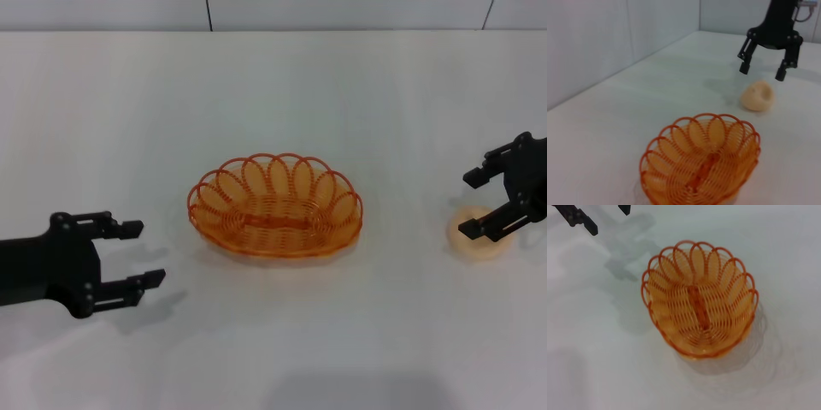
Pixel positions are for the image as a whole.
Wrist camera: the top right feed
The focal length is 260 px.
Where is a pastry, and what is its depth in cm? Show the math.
Location: (757, 96)
Endpoints: (745, 108), (771, 88)
Span in pixels = sqrt((771 - 745)**2 + (108 - 88)**2) = 33 px
Actual span ~ 6.1 cm
Distance from the camera = focal length * actual span / span in pixels = 260 * 6.1 / 33 = 48.1 cm
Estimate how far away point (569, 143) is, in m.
0.41
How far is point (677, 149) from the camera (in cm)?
35.6
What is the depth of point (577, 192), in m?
0.33
